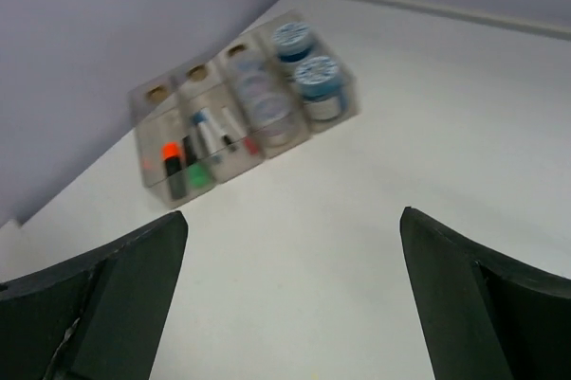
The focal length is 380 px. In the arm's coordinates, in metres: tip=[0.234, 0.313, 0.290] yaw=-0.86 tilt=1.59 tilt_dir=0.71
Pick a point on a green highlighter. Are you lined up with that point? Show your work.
Green highlighter: pixel (199, 175)
Where the gripper would land if lowered vertically: (377, 373)
Offset right in the picture ≈ -0.202 m
Offset up in the picture ≈ 0.241 m
Picture right, in the arm's axes = (cos(yaw), sin(yaw)) = (cos(-0.86), sin(-0.86)) = (0.652, -0.758)
Picture up, in the arm's axes = (-sin(yaw), cos(yaw)) = (0.758, 0.652)
Move = offset right × picture right + offset up × picture up = -0.202 × (0.652, -0.758) + 0.241 × (0.758, 0.652) = (0.051, 0.310) m
New position = tip + move = (0.234, 0.313) + (0.051, 0.310) = (0.285, 0.623) m
Length of the move = √(0.051² + 0.310²) = 0.314 m
Lined up (within 0.02 m)? 0.314 ≥ 0.02, so no
